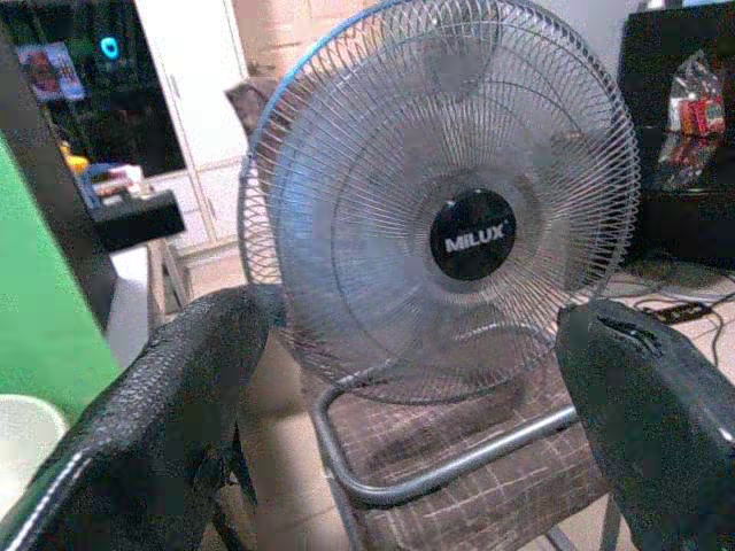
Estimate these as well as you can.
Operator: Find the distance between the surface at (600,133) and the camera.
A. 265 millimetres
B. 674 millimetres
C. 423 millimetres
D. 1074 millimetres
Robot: C. 423 millimetres
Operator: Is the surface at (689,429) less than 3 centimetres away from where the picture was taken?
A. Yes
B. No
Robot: B. No
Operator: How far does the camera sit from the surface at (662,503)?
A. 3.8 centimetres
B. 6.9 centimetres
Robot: B. 6.9 centimetres
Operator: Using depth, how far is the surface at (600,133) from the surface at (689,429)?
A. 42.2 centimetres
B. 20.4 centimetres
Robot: A. 42.2 centimetres
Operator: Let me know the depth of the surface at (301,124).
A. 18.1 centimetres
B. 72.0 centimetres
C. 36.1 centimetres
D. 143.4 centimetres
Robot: C. 36.1 centimetres
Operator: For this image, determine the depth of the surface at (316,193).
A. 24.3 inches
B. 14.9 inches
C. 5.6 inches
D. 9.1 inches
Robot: B. 14.9 inches
